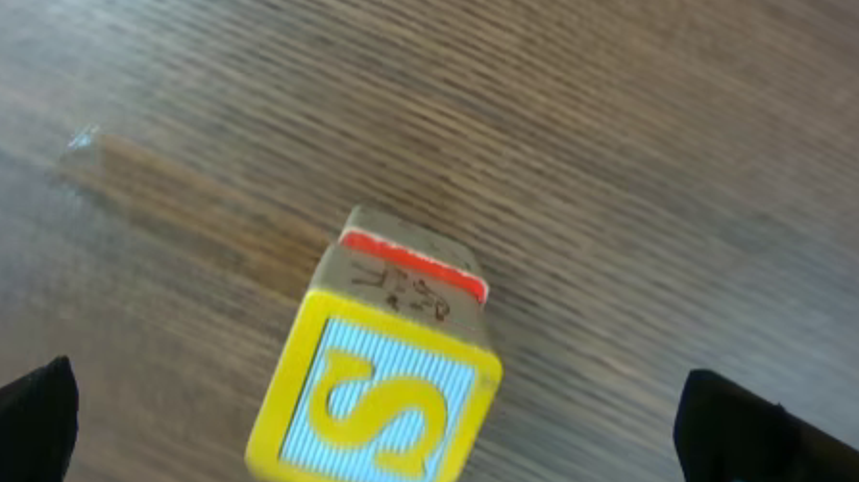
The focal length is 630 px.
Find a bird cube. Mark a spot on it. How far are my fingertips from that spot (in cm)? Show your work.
Where the fingertips would meet: pixel (375, 399), depth ≈ 9.5 cm
Bird cube: pixel (389, 371), depth ≈ 8.7 cm
Forward = object depth - fingertip depth = 8.7 - 9.5 = -0.8 cm
Right of the fingertips ≈ 0.2 cm
Down from the fingertips ≈ -0.7 cm
Straight-line distance = sqrt(forward^2 + right^2 + down^2) = sqrt((-0.8)^2 + 0.2^2 + (-0.7)^2) = 1.1 cm
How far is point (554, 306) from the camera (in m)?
0.147
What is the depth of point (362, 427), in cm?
8.8
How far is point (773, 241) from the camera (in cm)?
14.4
